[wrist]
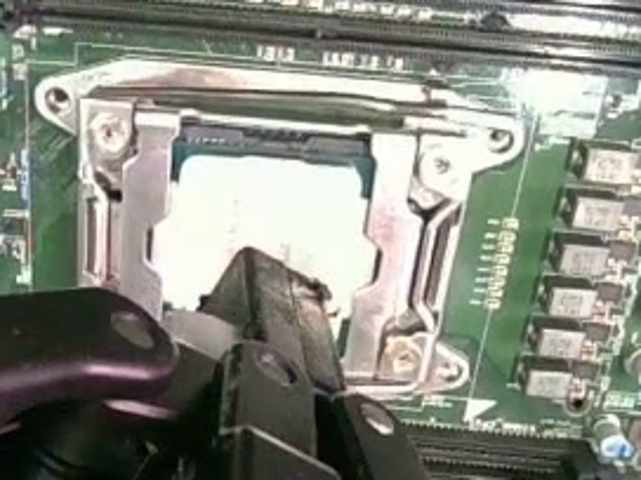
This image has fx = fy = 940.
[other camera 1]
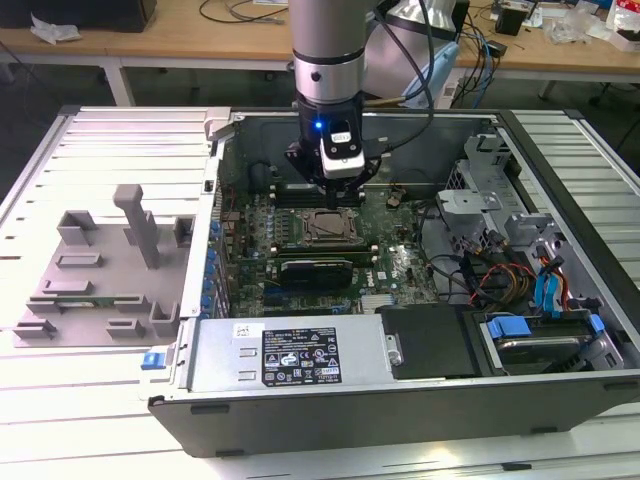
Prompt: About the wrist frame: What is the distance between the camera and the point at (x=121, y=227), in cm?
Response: 21 centimeters.

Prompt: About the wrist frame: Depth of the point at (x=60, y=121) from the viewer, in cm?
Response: 20 centimeters.

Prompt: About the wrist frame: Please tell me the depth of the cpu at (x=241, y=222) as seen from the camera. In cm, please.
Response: 21 centimeters.

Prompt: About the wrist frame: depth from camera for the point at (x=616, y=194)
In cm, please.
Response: 21 centimeters.

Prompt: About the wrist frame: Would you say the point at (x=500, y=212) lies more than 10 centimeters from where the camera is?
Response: Yes.

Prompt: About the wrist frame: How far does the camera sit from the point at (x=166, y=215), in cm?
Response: 20 centimeters.

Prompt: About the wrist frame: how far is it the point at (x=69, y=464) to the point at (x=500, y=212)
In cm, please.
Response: 14 centimeters.

